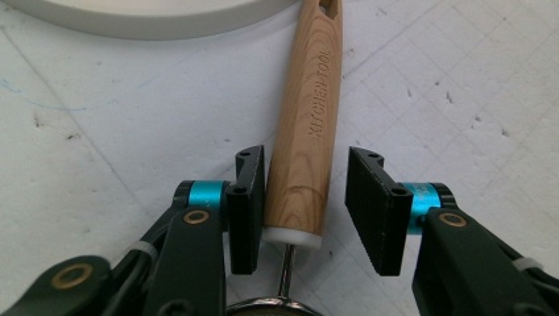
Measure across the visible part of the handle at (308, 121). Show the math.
Real size: about 1.8 cm
Endpoints: (279, 117), (335, 125)
Apparent size = sqrt((335 - 279)^2 + (125 - 117)^2) = 57 px
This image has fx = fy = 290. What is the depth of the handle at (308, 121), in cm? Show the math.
Distance from the camera = focal length * real size / apparent size = 290 * 1.8 / 57 = 9.2 cm
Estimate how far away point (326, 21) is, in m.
0.108
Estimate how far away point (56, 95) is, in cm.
10.9
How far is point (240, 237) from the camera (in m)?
0.071
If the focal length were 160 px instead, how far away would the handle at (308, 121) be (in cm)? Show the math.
Distance from the camera = focal length * real size / apparent size = 160 * 1.8 / 57 = 5.1 cm
